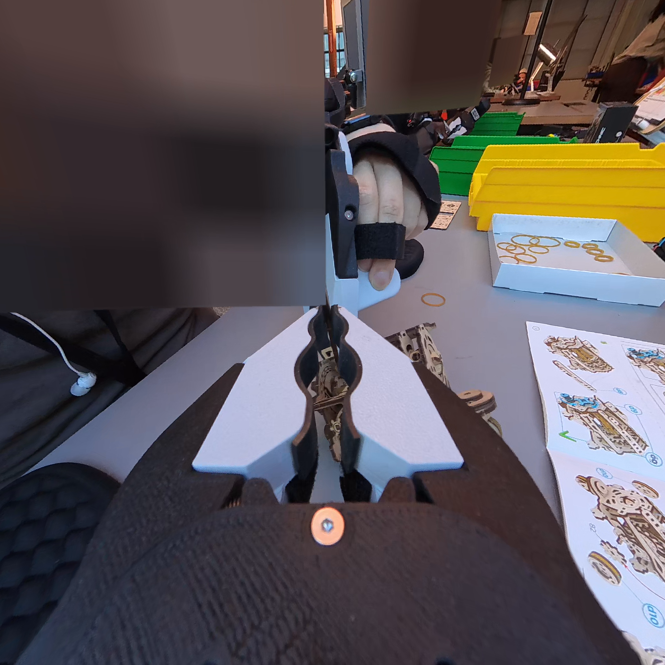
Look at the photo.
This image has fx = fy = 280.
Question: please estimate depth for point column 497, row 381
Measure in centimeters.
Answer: 24.6 cm

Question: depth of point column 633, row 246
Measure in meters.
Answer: 0.371 m

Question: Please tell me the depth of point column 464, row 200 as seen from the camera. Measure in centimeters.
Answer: 65.9 cm

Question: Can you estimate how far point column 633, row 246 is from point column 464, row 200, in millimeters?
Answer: 360 mm

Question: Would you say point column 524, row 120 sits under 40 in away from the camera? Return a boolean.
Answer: false

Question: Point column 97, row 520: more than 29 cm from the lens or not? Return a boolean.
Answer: false

